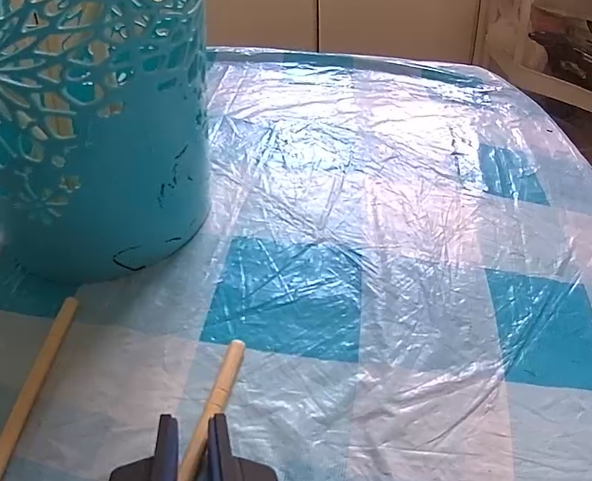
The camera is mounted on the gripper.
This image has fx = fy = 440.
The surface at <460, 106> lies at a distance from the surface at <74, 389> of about 30 cm.
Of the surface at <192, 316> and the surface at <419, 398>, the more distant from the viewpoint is the surface at <192, 316>.
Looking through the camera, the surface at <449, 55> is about 94 cm away.
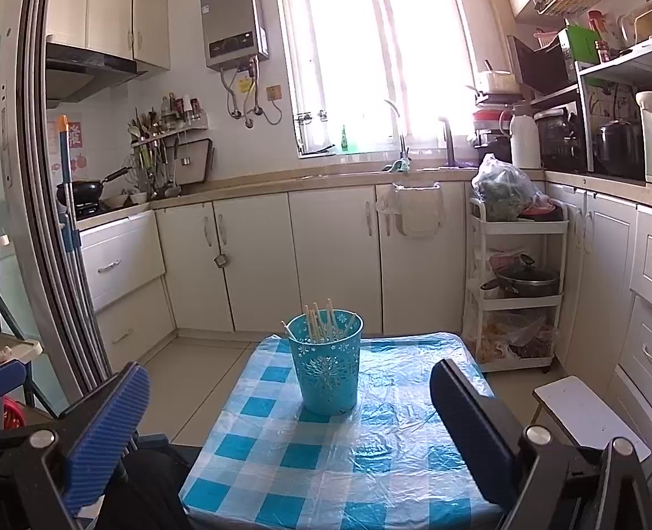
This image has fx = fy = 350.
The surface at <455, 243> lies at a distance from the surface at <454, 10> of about 145 cm.
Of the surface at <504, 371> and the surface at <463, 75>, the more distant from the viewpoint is the surface at <463, 75>.
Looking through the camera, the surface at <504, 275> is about 118 cm away.
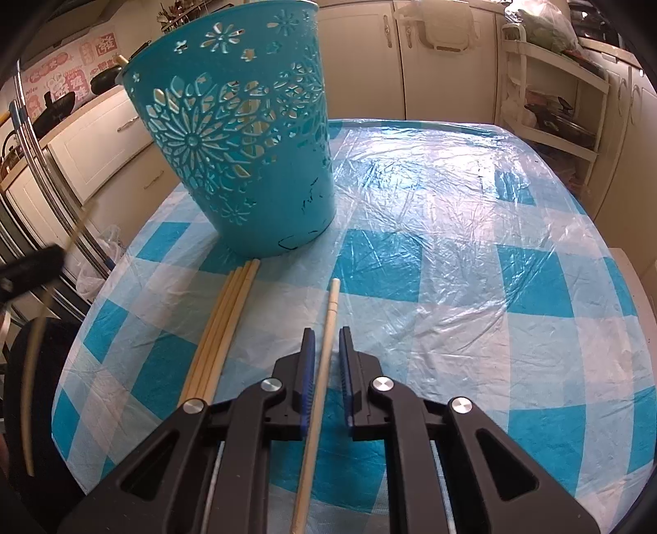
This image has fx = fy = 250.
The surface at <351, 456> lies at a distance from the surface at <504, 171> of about 28 cm.
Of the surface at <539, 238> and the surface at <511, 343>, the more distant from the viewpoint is the surface at <539, 238>.
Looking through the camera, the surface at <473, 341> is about 11 cm away.
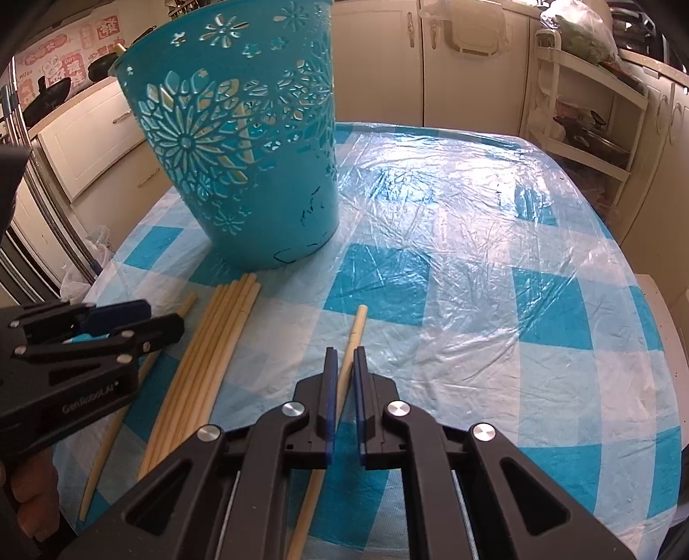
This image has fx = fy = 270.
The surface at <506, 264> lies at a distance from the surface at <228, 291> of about 18 cm.
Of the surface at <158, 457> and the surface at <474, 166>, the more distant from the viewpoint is the surface at <474, 166>.
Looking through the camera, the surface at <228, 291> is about 16 cm away.
